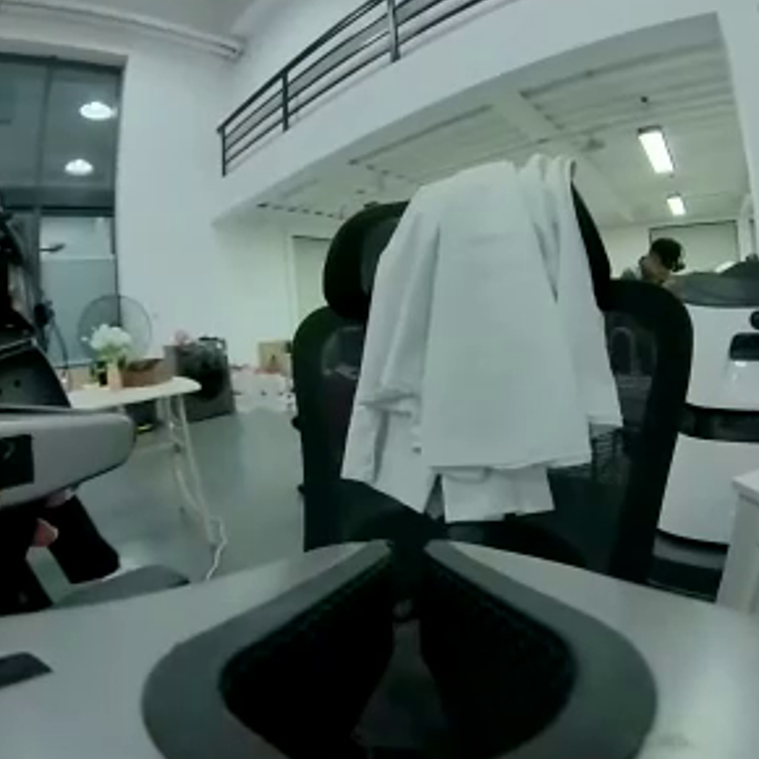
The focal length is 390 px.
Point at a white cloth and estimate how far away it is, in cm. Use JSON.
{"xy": [482, 378], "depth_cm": 38.9}
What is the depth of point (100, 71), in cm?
305.7
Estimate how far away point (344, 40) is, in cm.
300.7
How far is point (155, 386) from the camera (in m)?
1.585
